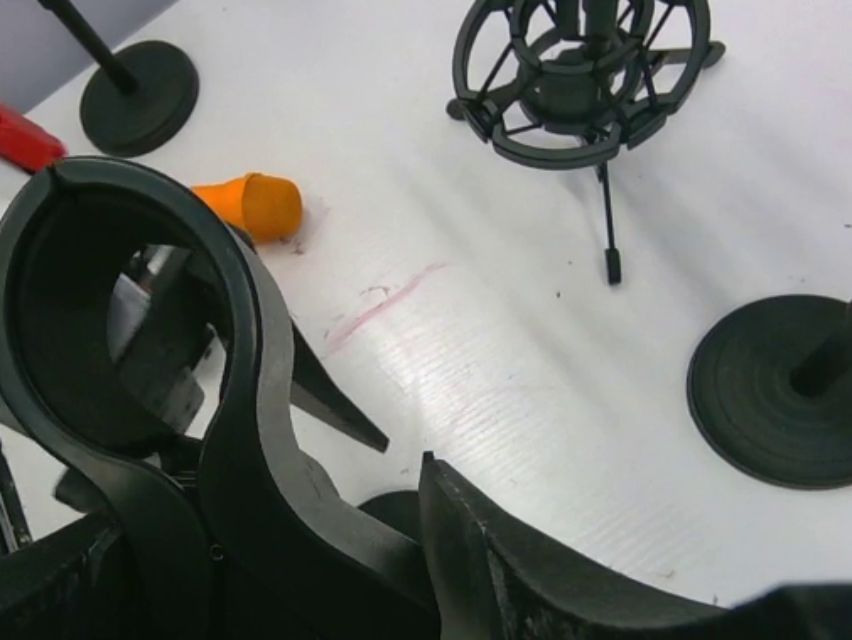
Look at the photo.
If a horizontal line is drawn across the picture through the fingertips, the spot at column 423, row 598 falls below it.
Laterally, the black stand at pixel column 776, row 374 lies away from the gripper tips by 252 millimetres right.
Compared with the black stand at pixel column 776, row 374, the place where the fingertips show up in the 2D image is lower.
